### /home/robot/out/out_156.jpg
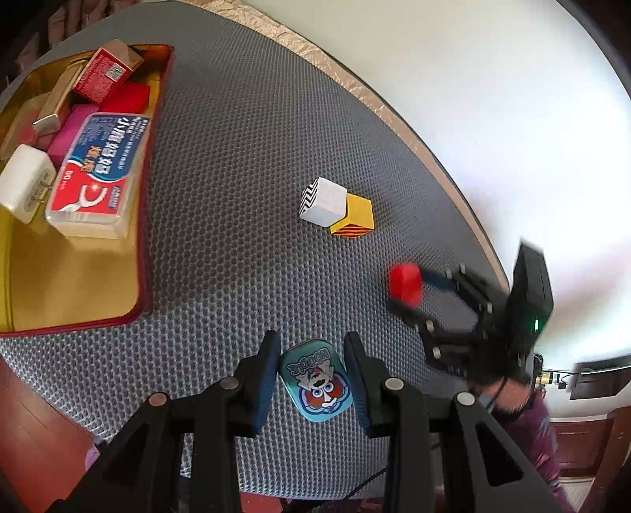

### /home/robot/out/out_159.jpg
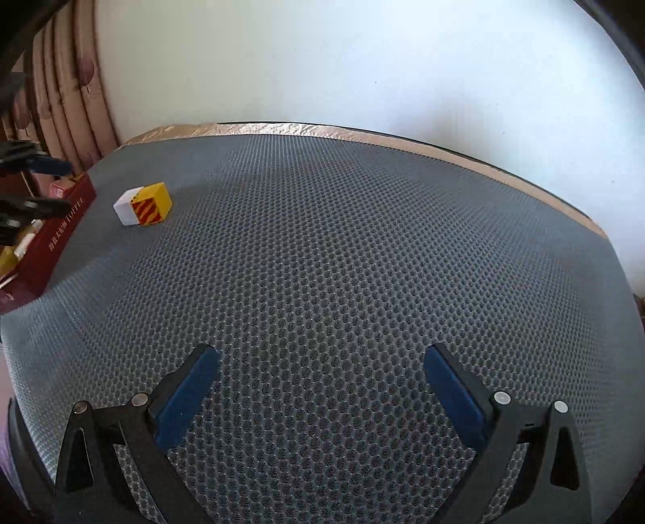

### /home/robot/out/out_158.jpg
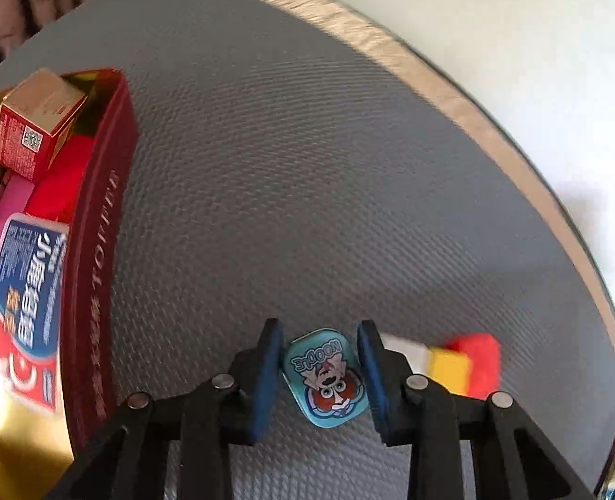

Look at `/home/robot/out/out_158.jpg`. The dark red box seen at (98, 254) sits 0.10 m from the camera.
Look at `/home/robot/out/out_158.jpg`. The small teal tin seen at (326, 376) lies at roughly 0.11 m from the camera.
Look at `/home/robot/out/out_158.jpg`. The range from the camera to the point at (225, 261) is 0.14 m.
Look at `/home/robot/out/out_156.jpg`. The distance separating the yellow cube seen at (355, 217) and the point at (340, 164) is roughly 0.09 m.
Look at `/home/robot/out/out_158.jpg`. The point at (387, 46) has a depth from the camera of 0.23 m.
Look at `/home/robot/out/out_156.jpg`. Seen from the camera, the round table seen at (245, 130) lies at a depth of 0.20 m.
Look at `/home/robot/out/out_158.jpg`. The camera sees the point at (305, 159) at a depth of 0.16 m.
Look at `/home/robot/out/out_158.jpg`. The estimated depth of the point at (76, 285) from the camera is 0.08 m.
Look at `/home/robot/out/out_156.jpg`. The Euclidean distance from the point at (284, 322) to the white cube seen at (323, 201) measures 0.10 m.
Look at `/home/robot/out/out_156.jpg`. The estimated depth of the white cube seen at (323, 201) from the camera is 0.19 m.
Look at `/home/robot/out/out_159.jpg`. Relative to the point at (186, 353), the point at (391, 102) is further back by 0.20 m.
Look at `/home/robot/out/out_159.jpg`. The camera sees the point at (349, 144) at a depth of 0.32 m.
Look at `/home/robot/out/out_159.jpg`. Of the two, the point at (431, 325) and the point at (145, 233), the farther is the point at (145, 233).
